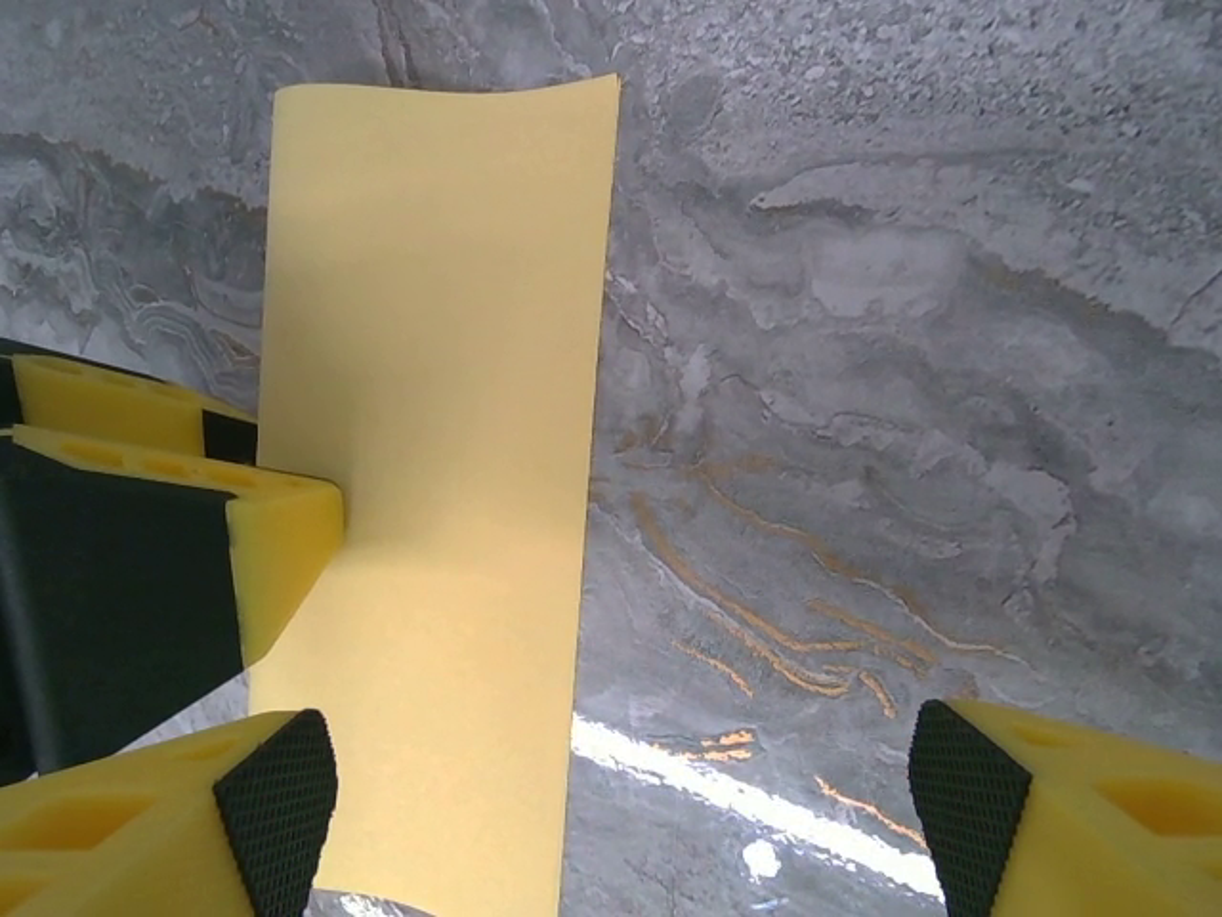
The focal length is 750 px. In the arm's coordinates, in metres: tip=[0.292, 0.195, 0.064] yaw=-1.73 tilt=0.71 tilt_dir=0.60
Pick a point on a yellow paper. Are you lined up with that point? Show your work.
Yellow paper: at (440, 218)
Spot straight below the gripper: (759, 661)
Gap right in the image ~ -0.072 m
Gap up in the image ~ 0.095 m
Image right, in the arm's axes = (cos(yaw), sin(yaw)) = (cos(-1.73), sin(-1.73)) = (-0.159, -0.987)
Image up, in the arm's axes = (-sin(yaw), cos(yaw)) = (0.987, -0.159)
Move = gap right * image right + gap up * image up = -0.072 * (-0.159, -0.987) + 0.095 * (0.987, -0.159) = (0.105, 0.056) m
Goal = tip + move = (0.292, 0.195) + (0.105, 0.056) = (0.397, 0.251) m
Distance to move = sqrt(0.105**2 + 0.056**2) = 0.119 m
Lined up (within 0.02 m)? 0.119 >= 0.02, so no
